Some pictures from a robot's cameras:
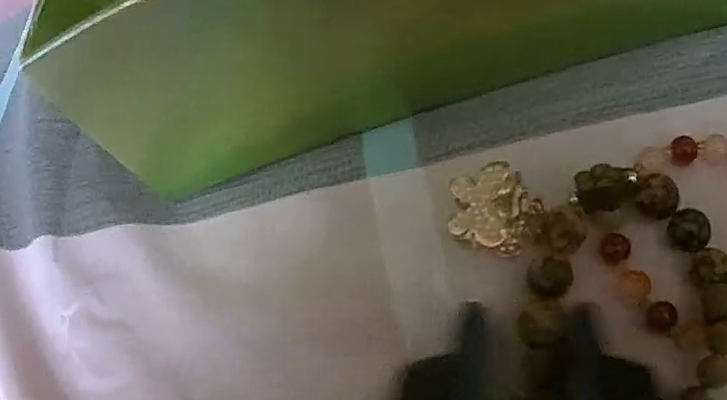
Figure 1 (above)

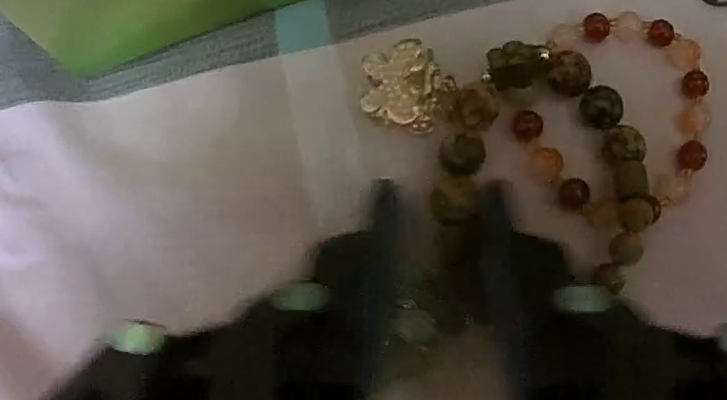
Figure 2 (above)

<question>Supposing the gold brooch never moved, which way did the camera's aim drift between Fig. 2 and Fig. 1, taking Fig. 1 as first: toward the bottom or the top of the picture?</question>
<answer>the bottom</answer>
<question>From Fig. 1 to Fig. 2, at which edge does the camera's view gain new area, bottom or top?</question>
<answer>bottom</answer>
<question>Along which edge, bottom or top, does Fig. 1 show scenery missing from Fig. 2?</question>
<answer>top</answer>
